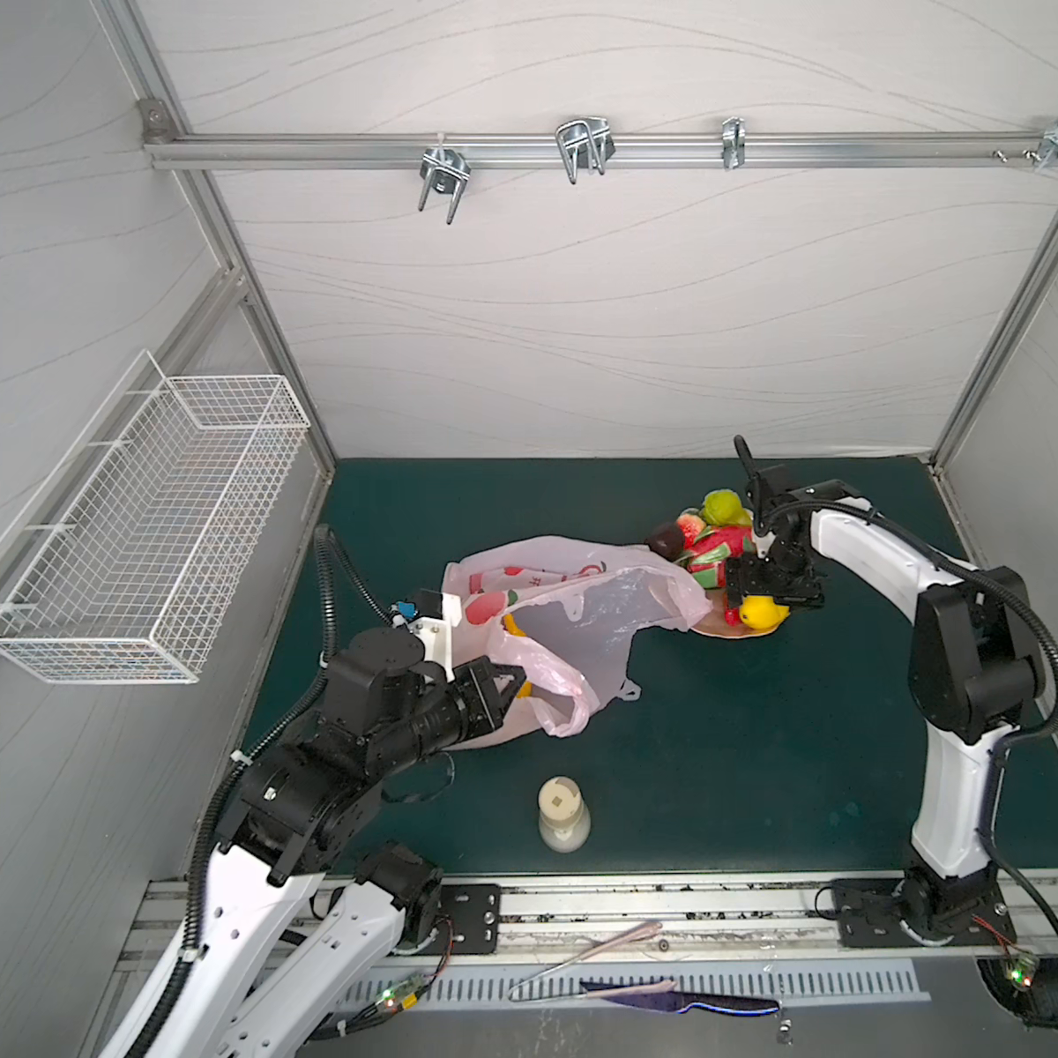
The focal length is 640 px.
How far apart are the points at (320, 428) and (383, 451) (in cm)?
11.9
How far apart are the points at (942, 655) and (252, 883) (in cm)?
53.8
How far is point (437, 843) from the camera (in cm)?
78.9
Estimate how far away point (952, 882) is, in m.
0.644
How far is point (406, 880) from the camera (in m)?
0.654
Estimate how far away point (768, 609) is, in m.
0.930
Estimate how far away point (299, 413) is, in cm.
81.0
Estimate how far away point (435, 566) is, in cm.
105.1
